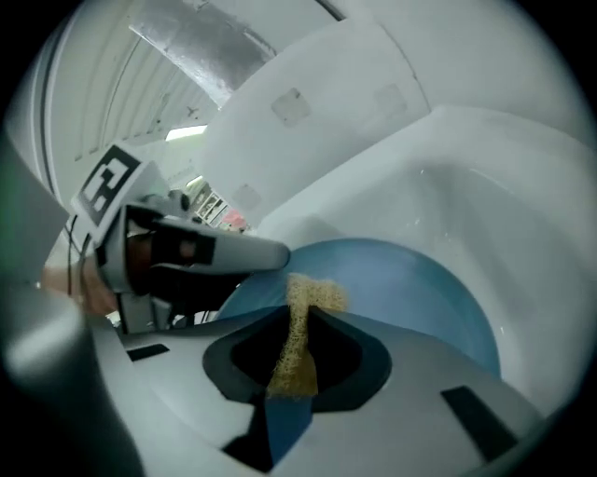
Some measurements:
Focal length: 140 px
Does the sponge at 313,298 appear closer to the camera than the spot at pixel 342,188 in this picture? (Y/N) Y
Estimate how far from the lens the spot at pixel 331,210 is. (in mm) Around 173 mm
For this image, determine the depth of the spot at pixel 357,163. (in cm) Around 18.6 cm
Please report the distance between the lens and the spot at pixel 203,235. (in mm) Around 83 mm
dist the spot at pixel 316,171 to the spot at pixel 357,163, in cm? Around 10.7 cm
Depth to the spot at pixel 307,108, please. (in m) Around 0.199 m
